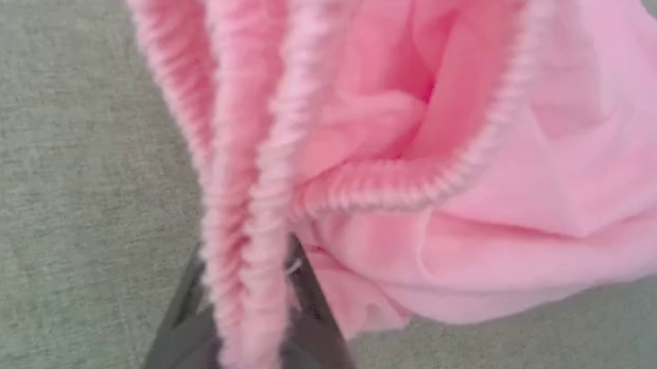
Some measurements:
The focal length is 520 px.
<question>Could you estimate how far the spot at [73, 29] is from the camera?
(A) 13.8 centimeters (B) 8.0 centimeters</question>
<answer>A</answer>
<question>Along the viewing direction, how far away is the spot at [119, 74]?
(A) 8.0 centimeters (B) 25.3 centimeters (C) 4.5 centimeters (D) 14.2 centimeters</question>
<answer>D</answer>
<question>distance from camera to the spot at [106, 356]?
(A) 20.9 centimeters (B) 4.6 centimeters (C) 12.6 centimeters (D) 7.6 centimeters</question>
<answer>C</answer>
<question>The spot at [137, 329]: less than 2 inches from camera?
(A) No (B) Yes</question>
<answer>A</answer>
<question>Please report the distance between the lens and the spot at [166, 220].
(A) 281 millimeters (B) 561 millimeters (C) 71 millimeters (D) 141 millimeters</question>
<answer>D</answer>
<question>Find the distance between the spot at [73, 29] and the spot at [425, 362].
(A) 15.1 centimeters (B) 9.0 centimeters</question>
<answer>A</answer>
